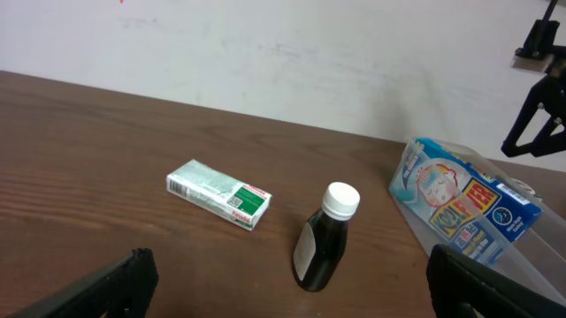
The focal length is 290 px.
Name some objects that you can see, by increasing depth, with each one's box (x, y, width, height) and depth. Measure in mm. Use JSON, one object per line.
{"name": "dark bottle with white cap", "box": [292, 182, 68, 110], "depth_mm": 262}
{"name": "blue yellow box", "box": [390, 138, 152, 123], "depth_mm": 368}

